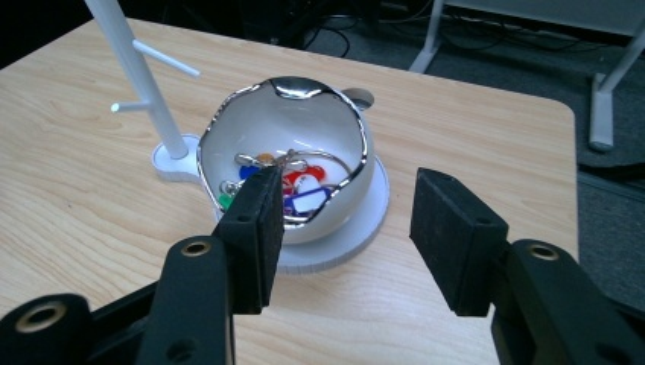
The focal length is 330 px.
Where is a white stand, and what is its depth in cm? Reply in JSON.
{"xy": [175, 152], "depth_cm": 34.7}
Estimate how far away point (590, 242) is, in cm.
95.3
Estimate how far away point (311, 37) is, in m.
1.782
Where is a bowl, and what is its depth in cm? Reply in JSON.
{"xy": [288, 123], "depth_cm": 31.1}
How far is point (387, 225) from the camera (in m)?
0.301
